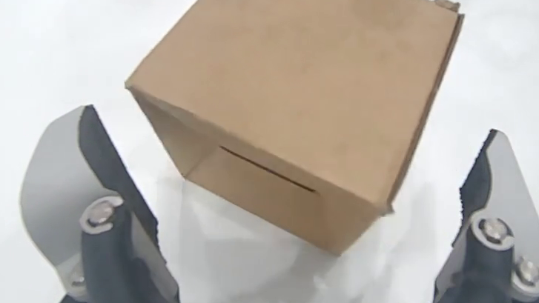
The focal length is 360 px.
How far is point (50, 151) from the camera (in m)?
0.080
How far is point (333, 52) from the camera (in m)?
0.105
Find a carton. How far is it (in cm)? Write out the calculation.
Pixel: (302, 103)
Endpoints: (166, 34), (419, 140)
Size in pixels = √((419 - 166)² + (140 - 34)²) = 274 px
True size ≈ 7.9 cm
Distance = focal length · true size / size in pixels = 360 · 7.9 / 274 = 10.4 cm
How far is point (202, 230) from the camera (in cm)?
15.4
